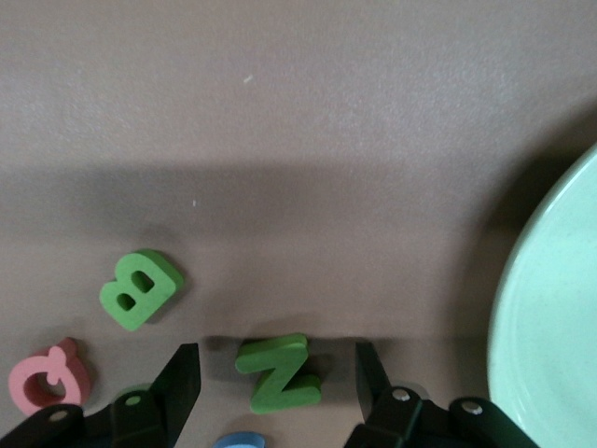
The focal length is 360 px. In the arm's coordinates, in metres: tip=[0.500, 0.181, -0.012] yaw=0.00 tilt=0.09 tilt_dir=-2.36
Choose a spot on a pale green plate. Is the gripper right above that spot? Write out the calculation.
Pale green plate: at (544, 322)
Spot straight below the gripper: (276, 356)
Offset right in the picture ~ 0.110 m
Offset up in the picture ~ 0.023 m
Picture right, in the arm's axes = (cos(yaw), sin(yaw)) = (cos(0.00), sin(0.00)) = (1.000, 0.000)
Picture up, in the arm's axes = (-sin(yaw), cos(yaw)) = (0.000, 1.000)
Move = offset right * picture right + offset up * picture up = 0.110 * (1.000, 0.000) + 0.023 * (0.000, 1.000) = (0.110, 0.023) m
Goal = tip + move = (0.500, 0.181) + (0.110, 0.023) = (0.610, 0.204) m
Length of the move = sqrt(0.110**2 + 0.023**2) = 0.112 m
Lined up (within 0.02 m)? 0.112 >= 0.02, so no
